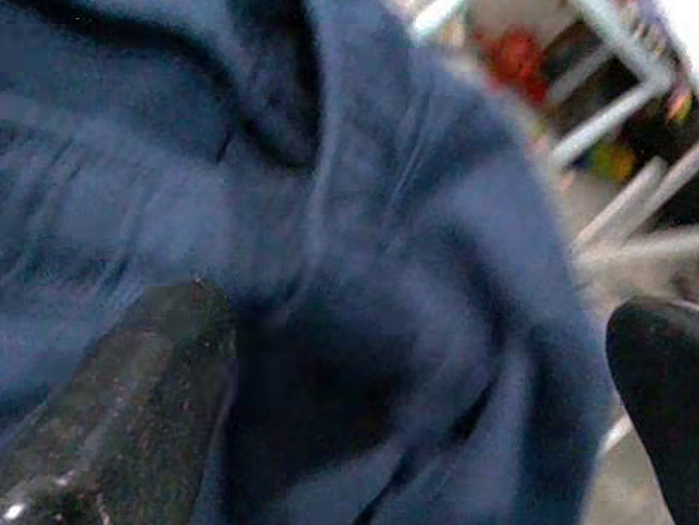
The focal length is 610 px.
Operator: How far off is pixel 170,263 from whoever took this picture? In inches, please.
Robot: approx. 4.3 inches
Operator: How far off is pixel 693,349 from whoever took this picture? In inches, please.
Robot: approx. 3.0 inches
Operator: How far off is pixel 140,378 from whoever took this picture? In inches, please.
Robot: approx. 2.7 inches
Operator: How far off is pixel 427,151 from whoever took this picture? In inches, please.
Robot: approx. 5.1 inches
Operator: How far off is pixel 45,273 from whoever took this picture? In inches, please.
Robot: approx. 4.4 inches
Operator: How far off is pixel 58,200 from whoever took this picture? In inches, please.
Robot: approx. 4.3 inches
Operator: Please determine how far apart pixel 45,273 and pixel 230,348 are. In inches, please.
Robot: approx. 1.6 inches
